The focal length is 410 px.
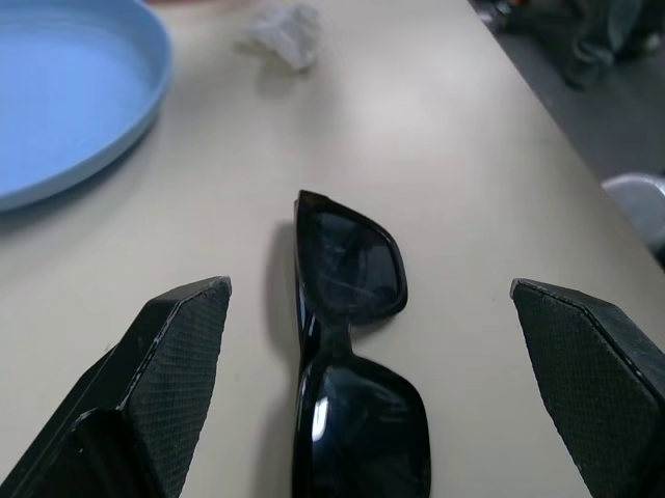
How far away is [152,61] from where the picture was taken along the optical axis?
246mm

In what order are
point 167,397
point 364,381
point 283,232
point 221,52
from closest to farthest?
point 167,397 < point 364,381 < point 283,232 < point 221,52

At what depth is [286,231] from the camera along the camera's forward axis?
0.201 m

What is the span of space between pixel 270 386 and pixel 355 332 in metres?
0.041

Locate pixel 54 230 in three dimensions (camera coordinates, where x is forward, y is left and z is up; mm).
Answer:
(191, 133, 10)

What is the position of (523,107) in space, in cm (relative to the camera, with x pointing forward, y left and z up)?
(26.3, -12.1, 9.3)

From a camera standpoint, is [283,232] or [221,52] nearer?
[283,232]

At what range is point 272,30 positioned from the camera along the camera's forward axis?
26.8 cm

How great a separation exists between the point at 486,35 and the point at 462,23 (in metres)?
0.022

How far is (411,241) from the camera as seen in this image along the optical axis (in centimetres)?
20.1

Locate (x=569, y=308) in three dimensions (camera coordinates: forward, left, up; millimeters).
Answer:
(79, -46, -11)

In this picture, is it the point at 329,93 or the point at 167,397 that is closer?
the point at 167,397

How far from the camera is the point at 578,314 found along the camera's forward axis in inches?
3.01

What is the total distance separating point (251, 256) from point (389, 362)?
79mm

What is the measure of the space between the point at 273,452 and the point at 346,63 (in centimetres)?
23.8

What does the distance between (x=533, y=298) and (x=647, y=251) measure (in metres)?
0.163

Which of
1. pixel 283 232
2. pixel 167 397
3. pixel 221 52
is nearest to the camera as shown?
pixel 167 397

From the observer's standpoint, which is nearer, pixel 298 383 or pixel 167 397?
pixel 167 397

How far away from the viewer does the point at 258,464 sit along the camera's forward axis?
14.5 centimetres

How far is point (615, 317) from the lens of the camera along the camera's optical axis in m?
0.073

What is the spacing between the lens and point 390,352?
171 millimetres

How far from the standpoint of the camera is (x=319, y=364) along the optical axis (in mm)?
151

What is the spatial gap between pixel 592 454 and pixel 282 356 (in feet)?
0.388
